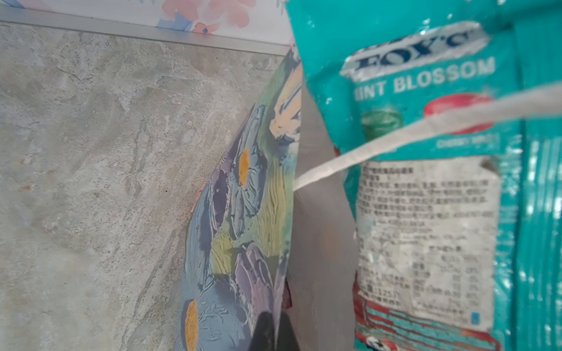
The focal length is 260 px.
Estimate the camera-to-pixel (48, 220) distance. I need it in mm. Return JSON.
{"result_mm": 270}
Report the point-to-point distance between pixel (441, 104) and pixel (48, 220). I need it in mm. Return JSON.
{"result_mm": 358}
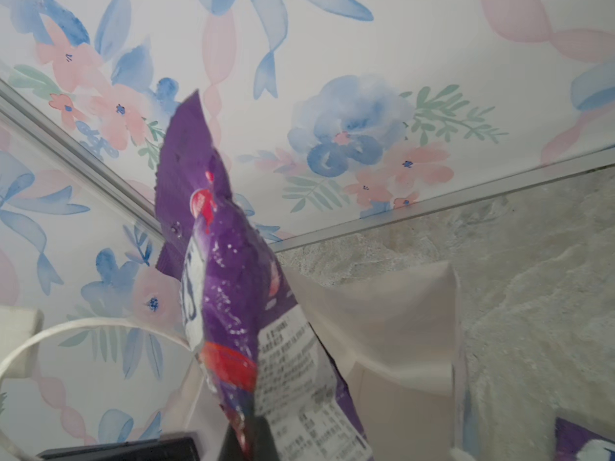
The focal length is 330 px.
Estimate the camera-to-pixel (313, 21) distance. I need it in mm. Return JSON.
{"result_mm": 368}
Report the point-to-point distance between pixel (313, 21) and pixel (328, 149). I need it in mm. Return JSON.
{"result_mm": 157}
